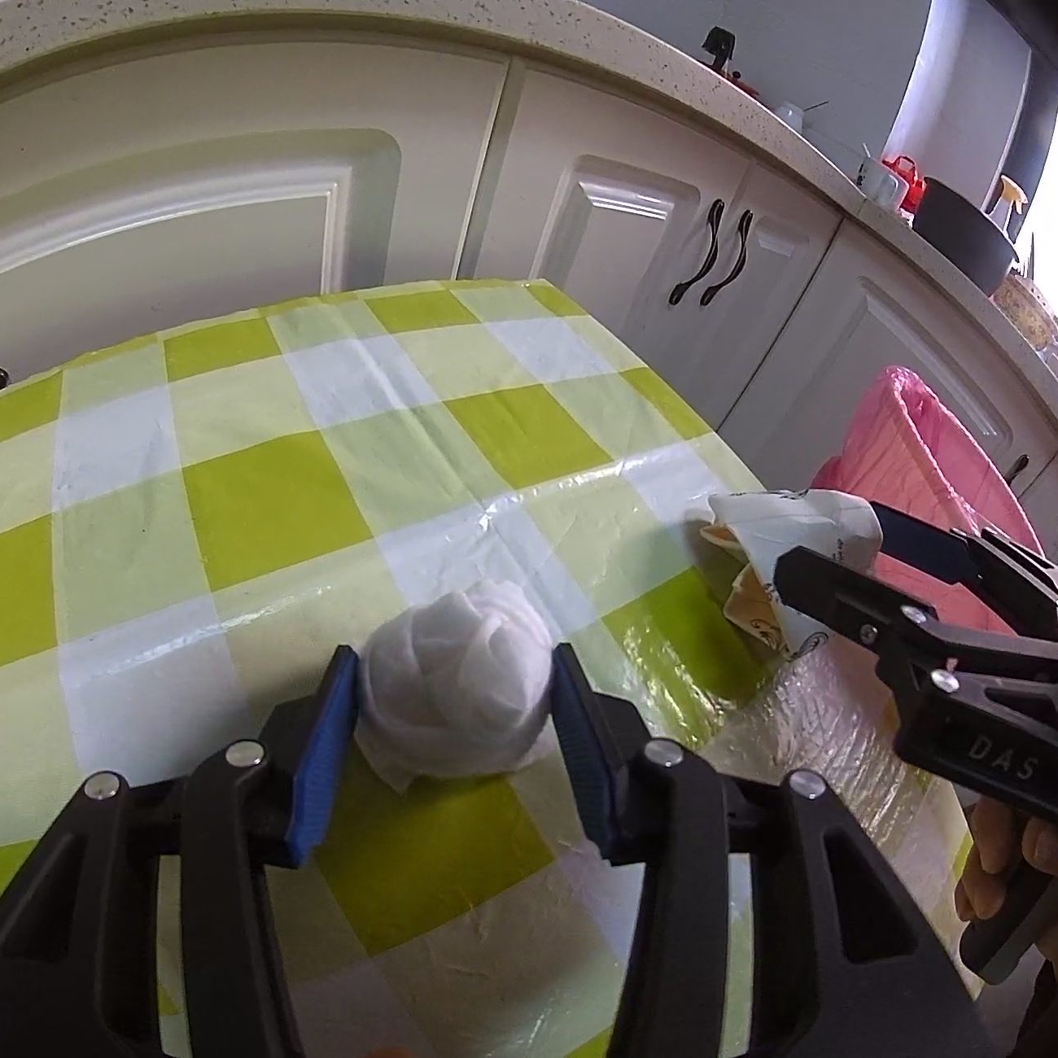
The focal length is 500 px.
Between the crumpled white tissue ball near (x=454, y=680) and the green-checked tablecloth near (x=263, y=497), how far is it? Write numbers in words.
One hundred two millimetres

80 millimetres of clearance, enough for the crumpled white tissue ball? (Y/N)
Y

